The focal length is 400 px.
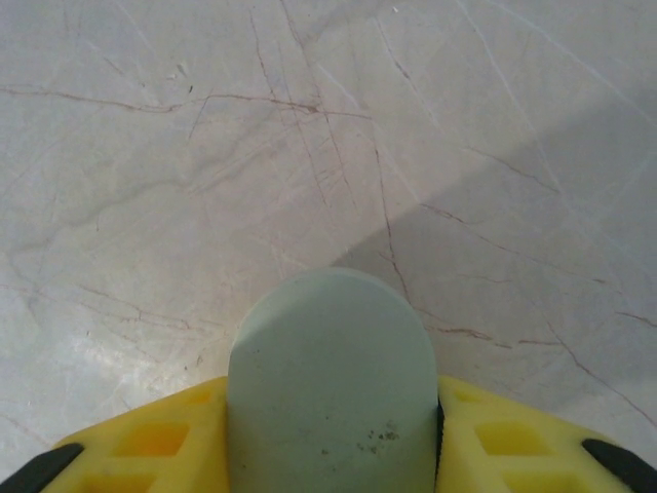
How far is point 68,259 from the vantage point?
104 mm

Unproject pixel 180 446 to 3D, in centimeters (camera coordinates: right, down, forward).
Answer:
(-2.4, 3.4, 6.8)

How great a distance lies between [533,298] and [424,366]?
0.039 metres

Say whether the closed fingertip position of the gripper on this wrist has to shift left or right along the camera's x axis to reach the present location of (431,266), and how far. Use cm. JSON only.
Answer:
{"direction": "right", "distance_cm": 2.5}

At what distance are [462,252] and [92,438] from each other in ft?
0.274

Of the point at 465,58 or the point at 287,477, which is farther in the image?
the point at 465,58

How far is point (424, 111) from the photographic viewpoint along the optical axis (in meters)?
0.097

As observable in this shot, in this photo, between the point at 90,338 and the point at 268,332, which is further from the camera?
the point at 90,338

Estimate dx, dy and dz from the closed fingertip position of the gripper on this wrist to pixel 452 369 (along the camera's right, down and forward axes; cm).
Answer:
(3.0, -0.5, 0.5)

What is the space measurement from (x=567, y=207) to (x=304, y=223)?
0.206 ft

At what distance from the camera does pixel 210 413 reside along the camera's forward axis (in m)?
0.073

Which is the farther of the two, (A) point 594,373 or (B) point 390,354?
(A) point 594,373

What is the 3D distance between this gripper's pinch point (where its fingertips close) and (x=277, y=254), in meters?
0.037

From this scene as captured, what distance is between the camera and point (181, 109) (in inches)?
3.98

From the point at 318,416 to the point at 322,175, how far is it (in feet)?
0.180

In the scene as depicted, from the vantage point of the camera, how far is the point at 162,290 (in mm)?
103

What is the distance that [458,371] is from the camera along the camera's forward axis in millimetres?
98

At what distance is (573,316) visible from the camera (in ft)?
0.314

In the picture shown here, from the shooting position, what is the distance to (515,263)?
0.096 metres

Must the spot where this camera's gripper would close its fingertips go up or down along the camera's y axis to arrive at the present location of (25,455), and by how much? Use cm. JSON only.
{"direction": "down", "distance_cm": 2.0}

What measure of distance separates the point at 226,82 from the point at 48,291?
71 mm

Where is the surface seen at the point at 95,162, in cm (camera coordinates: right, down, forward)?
(-5.9, -2.2, 10.3)

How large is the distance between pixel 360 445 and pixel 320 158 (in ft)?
0.209

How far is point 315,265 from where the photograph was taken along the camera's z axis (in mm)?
100

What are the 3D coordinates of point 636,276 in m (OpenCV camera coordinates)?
(0.074, 0.007, 0.094)
